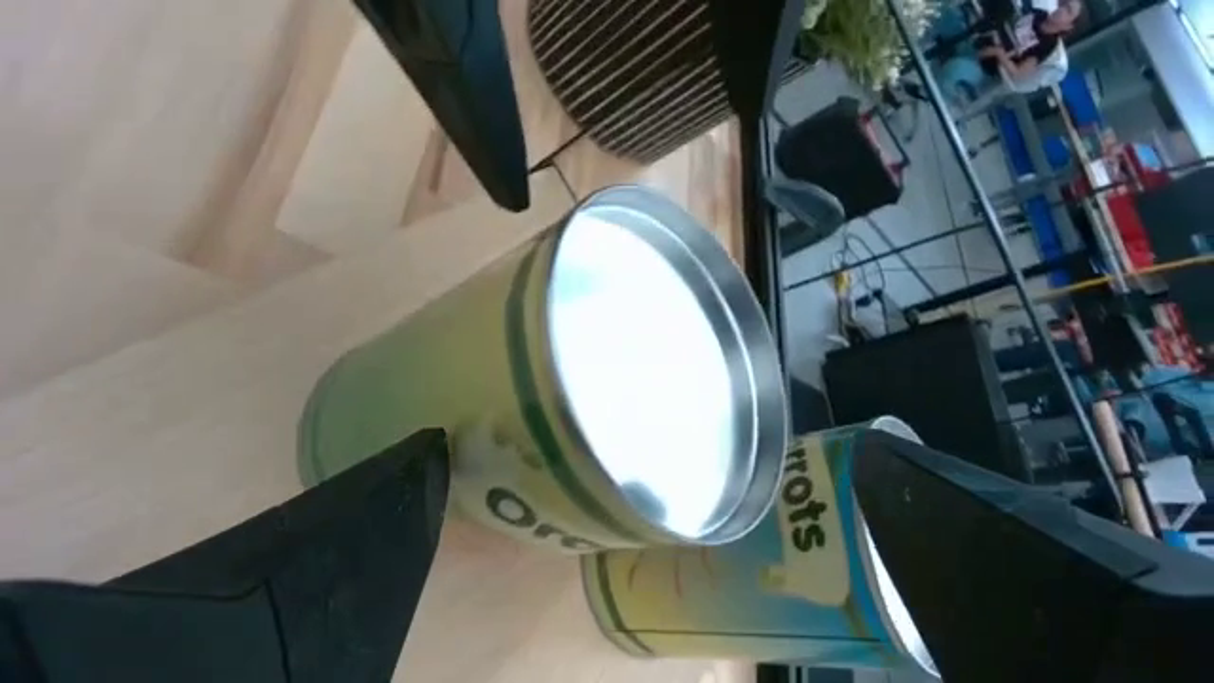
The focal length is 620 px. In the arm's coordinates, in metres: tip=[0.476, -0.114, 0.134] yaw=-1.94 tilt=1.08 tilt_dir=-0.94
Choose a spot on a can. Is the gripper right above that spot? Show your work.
Can: at (588, 363)
Going straight down, the gripper lands at: (657, 451)
Offset right in the picture ≈ -0.018 m
Offset up in the picture ≈ 0.010 m
Picture right, in the arm's axes = (cos(yaw), sin(yaw)) = (cos(-1.94), sin(-1.94)) = (-0.361, -0.933)
Picture up, in the arm's axes = (-sin(yaw), cos(yaw)) = (0.933, -0.361)
Move = offset right × picture right + offset up × picture up = -0.018 × (-0.361, -0.933) + 0.010 × (0.933, -0.361) = (0.016, 0.013) m
New position = tip + move = (0.476, -0.114) + (0.016, 0.013) = (0.492, -0.101) m
Length of the move = √(0.016² + 0.013²) = 0.021 m
Lined up (within 0.02 m)? 0.021 ≥ 0.02, so no
